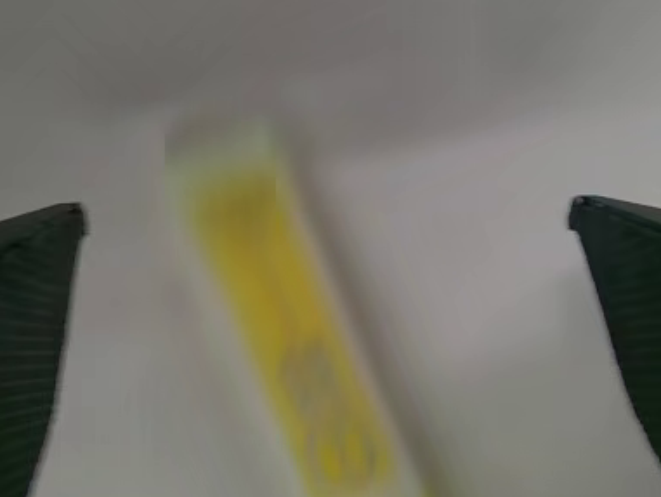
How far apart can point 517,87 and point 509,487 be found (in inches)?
2.99

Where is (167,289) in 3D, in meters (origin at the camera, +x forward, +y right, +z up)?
(0.120, -0.029, -0.007)

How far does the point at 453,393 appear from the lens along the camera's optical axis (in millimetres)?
136

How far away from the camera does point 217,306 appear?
0.405 ft

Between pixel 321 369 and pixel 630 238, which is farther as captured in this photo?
pixel 321 369

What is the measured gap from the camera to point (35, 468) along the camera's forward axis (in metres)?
0.078

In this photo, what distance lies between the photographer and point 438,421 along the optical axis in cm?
13.5

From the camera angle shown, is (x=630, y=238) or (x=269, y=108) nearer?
(x=630, y=238)

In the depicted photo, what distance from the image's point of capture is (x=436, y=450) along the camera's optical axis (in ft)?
0.445

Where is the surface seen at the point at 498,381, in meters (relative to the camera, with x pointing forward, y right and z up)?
(0.137, 0.032, -0.025)

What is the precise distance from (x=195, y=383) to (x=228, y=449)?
0.014 m

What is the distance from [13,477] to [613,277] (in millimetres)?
77

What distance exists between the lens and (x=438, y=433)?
135mm

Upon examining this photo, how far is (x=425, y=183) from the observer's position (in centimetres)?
13.2

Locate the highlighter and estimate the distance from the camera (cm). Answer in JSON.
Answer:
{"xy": [295, 358], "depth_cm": 12.8}

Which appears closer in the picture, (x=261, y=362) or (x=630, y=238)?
(x=630, y=238)

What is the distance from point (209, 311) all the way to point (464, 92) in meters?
0.063

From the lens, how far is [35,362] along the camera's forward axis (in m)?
0.078
